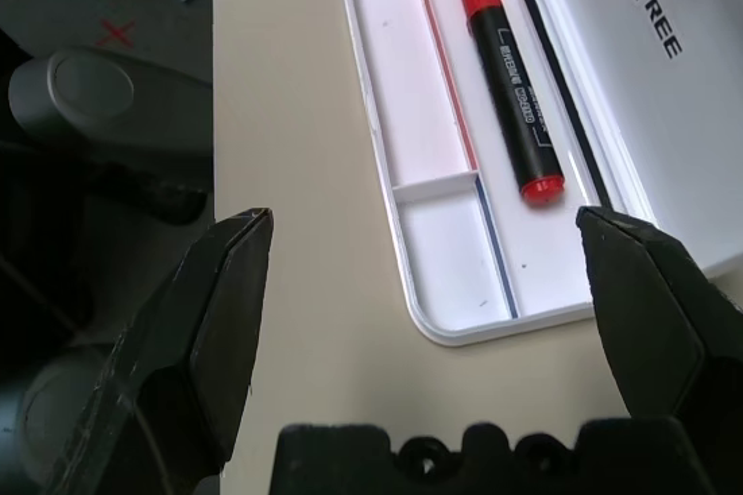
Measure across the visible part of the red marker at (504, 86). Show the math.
Actual size ≈ 1.6 cm
Opposite edges: (489, 91), (527, 80)
Size in the image = √((527 − 489)² + (91 − 80)²) = 40 px
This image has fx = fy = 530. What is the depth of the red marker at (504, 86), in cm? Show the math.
Distance from the camera = focal length × actual size / size in the image = 530 × 1.6 / 40 = 21.2 cm
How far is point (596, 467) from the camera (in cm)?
5.8
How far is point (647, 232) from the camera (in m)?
0.10
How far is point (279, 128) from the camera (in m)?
0.24
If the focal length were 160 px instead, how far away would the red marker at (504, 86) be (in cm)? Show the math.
Distance from the camera = focal length × actual size / size in the image = 160 × 1.6 / 40 = 6.4 cm
